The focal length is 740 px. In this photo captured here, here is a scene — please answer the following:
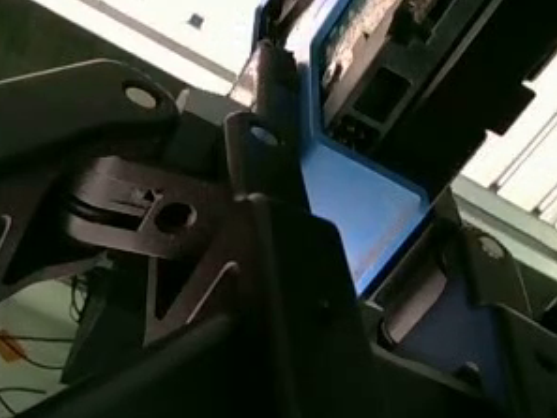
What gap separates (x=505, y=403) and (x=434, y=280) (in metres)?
0.037

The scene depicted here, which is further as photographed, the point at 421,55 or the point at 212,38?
the point at 212,38

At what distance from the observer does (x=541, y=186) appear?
524 mm

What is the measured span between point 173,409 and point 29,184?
0.119 feet

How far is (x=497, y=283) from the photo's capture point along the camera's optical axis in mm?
117

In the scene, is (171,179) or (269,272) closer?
(269,272)

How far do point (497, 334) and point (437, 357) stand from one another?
15 mm

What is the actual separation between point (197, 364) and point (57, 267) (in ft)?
0.120

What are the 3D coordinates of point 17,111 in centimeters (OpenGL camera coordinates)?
(-3.3, 1.2, -9.4)

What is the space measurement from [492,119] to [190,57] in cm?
37.1

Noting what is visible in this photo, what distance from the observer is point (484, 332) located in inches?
4.04

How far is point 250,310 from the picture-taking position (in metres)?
0.085

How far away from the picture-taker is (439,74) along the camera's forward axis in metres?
0.126

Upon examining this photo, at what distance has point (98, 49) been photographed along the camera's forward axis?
4.412ft

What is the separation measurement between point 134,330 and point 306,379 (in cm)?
117.7

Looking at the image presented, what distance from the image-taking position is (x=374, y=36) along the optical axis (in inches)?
5.10

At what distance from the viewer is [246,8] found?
1.504 ft

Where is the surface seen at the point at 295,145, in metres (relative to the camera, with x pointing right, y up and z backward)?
(0.003, 0.010, -0.121)

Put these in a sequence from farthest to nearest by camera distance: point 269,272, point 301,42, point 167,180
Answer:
1. point 301,42
2. point 167,180
3. point 269,272

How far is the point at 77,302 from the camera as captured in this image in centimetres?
146.2

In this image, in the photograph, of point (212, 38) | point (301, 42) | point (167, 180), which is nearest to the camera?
point (167, 180)

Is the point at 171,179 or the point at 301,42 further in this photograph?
the point at 301,42

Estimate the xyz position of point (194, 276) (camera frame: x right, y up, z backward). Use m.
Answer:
(-0.012, -0.009, -0.105)
